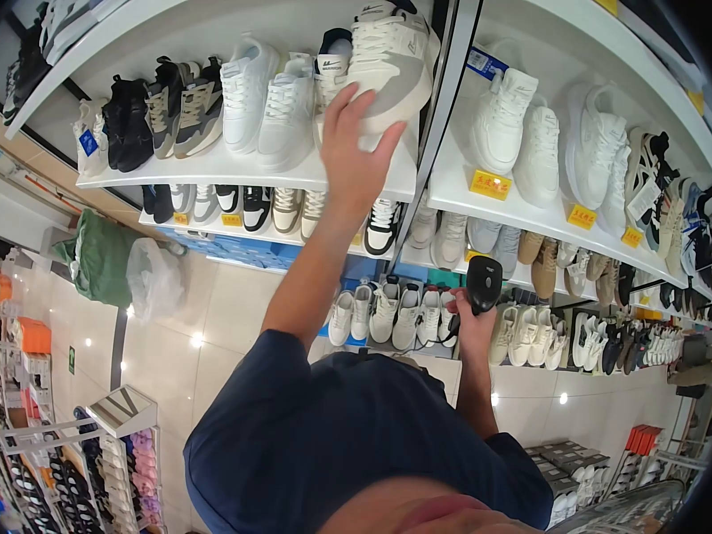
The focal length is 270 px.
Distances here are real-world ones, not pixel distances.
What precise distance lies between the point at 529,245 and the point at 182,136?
1014mm

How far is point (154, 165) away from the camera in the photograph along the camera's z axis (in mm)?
514

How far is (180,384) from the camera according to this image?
59.86 inches

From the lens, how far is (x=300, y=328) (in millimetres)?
382

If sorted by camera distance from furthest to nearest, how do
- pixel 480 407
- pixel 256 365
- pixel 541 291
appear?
pixel 541 291 > pixel 480 407 > pixel 256 365

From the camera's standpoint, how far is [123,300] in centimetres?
127.3

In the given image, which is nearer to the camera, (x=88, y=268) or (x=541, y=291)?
(x=541, y=291)

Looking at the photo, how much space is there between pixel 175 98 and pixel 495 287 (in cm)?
75.5

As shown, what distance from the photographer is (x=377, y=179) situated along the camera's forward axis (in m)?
0.297

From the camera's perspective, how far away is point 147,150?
0.479 m

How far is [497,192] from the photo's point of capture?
1.448 ft

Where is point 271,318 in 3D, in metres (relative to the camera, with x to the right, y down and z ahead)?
(-0.121, 0.075, 0.379)

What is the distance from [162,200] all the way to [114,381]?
6.487 feet

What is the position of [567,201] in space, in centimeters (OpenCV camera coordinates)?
(44.7, -13.8, 43.6)

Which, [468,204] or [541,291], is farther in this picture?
[541,291]

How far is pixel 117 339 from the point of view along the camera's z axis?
1565 mm

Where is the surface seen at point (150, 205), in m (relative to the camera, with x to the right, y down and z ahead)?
(-0.840, -0.263, 0.872)

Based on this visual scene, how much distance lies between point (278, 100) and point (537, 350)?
1.268m

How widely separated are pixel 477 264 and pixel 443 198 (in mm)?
129

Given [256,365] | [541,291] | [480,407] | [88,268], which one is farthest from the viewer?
[88,268]

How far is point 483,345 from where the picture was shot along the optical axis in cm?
41.3

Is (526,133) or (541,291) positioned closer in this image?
(526,133)

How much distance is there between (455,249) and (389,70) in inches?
24.26
